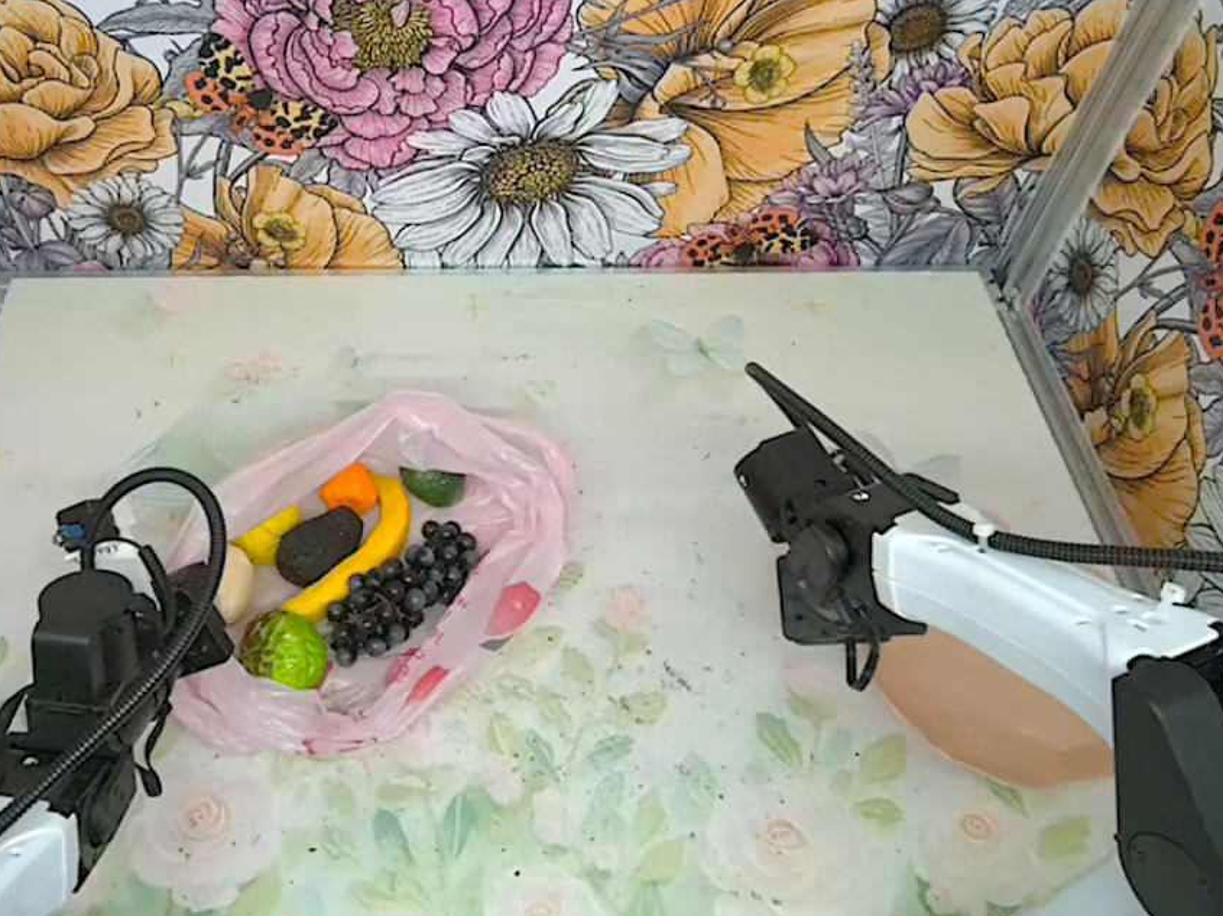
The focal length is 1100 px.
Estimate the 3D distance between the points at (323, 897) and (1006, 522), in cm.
70.2
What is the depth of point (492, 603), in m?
0.909
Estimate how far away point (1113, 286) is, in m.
1.113
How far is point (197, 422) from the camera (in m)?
1.118
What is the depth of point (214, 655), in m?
0.782
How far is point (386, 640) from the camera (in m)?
0.921
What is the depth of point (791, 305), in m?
1.237
